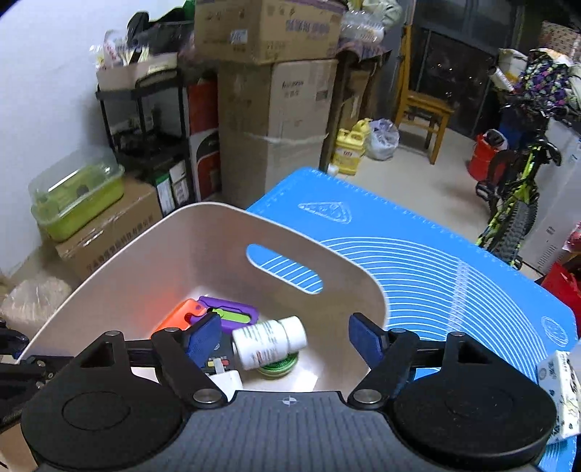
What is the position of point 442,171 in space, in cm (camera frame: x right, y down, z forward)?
(108.7, -59.7, 164.8)

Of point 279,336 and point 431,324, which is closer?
point 279,336

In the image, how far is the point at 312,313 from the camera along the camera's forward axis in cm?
25.9

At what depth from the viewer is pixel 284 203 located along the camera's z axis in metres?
0.441

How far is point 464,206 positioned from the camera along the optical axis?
1372 mm

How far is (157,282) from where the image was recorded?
9.46 inches

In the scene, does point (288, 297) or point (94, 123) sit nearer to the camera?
point (288, 297)

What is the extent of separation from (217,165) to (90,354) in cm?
110.8

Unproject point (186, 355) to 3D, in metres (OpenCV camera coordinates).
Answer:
(-0.031, 0.031, 0.074)

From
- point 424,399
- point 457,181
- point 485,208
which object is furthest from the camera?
point 457,181

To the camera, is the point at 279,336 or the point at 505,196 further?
the point at 505,196

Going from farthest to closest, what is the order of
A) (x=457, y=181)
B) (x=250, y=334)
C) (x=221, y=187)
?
(x=457, y=181)
(x=221, y=187)
(x=250, y=334)

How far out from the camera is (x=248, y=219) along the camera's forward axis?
235 mm

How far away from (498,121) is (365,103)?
1816 mm

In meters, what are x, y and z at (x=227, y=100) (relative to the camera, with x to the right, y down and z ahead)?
(-0.211, -0.529, 0.800)

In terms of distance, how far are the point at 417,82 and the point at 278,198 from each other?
282.2cm

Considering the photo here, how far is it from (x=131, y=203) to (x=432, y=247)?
83.9cm

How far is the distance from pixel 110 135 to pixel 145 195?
356mm

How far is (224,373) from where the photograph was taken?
0.597ft

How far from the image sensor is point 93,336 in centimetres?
18.4

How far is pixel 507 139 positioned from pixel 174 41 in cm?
218.1

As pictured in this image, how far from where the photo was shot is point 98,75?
0.606 m

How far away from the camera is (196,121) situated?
86.1cm
